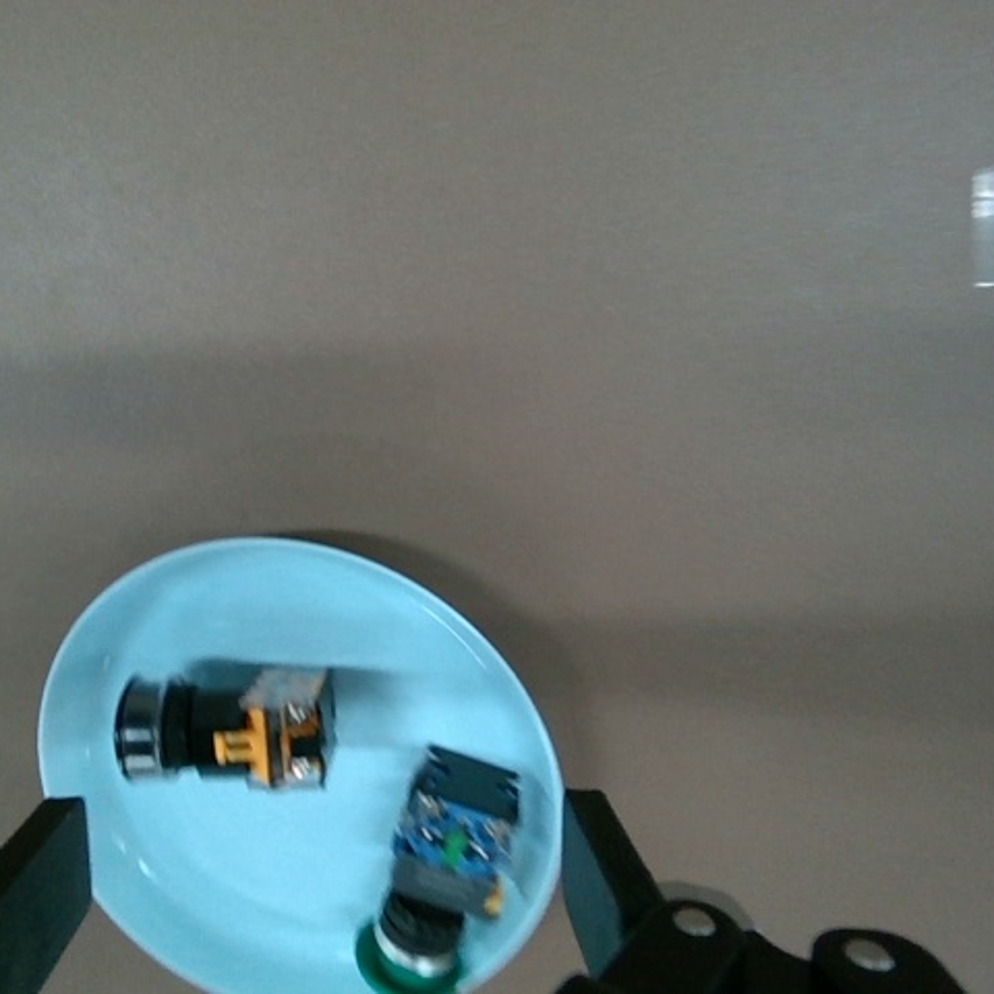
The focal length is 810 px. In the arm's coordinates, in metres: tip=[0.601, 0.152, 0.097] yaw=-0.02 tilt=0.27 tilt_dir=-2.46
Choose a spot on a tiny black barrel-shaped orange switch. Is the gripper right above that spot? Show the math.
Tiny black barrel-shaped orange switch: pixel (228, 727)
Spot straight below the gripper: (415, 615)
Error right in the image ≈ -0.052 m
Error up in the image ≈ -0.027 m
Image right, in the arm's axes = (cos(yaw), sin(yaw)) = (cos(-0.02), sin(-0.02)) = (1.000, -0.020)
Image up, in the arm's axes = (-sin(yaw), cos(yaw)) = (0.020, 1.000)
Move = error right * image right + error up * image up = -0.052 * (1.000, -0.020) + (-0.027) * (0.020, 1.000) = (-0.053, -0.026) m
New position = tip + move = (0.601, 0.152) + (-0.053, -0.026) = (0.548, 0.126) m
Distance to move = sqrt((-0.053)^2 + (-0.026)^2) = 0.059 m
Lined up (within 0.02 m)? 0.059 >= 0.02, so no
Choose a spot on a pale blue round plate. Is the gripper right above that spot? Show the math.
Pale blue round plate: pixel (156, 899)
Spot straight below the gripper: (415, 615)
Error right in the image ≈ -0.100 m
Error up in the image ≈ -0.121 m
Image right, in the arm's axes = (cos(yaw), sin(yaw)) = (cos(-0.02), sin(-0.02)) = (1.000, -0.020)
Image up, in the arm's axes = (-sin(yaw), cos(yaw)) = (0.020, 1.000)
Move = error right * image right + error up * image up = -0.100 * (1.000, -0.020) + (-0.121) * (0.020, 1.000) = (-0.102, -0.119) m
New position = tip + move = (0.601, 0.152) + (-0.102, -0.119) = (0.499, 0.033) m
Distance to move = sqrt((-0.102)^2 + (-0.119)^2) = 0.157 m
Lined up (within 0.02 m)? 0.157 >= 0.02, so no
